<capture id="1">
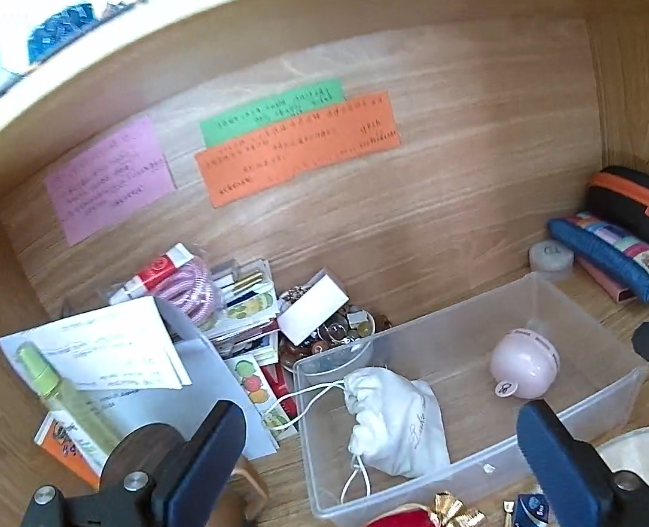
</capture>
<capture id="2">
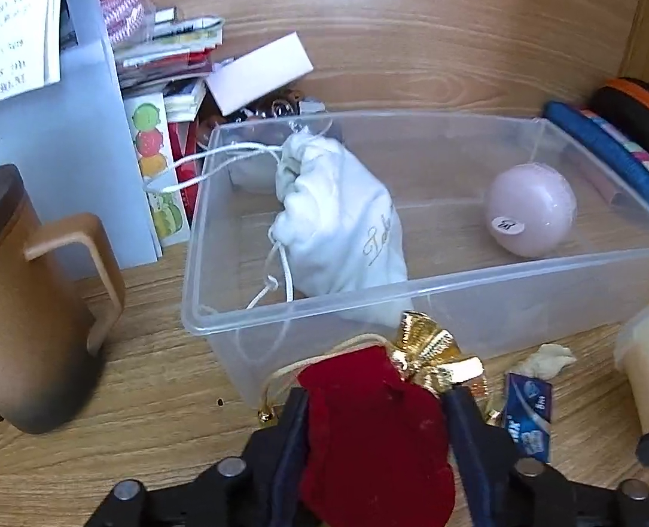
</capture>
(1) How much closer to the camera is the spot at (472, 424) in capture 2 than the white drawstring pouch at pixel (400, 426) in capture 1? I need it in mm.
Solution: 165
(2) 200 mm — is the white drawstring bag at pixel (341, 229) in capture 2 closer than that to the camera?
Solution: Yes.
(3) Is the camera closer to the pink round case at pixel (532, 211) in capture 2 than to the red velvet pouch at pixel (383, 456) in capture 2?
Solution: No.
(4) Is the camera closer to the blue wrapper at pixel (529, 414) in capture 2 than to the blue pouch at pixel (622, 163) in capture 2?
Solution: Yes.
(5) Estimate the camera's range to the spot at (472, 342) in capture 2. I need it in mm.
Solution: 157
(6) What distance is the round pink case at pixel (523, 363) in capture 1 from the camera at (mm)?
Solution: 255
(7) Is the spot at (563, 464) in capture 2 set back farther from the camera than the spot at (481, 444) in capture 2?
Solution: Yes.
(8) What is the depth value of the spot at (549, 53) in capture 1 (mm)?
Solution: 351
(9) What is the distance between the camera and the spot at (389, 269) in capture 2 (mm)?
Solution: 190
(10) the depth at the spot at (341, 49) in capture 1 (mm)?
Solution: 327
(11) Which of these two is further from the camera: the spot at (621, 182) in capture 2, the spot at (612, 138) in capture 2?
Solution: spot at (612, 138) in capture 2
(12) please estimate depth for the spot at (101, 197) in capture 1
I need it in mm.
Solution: 337
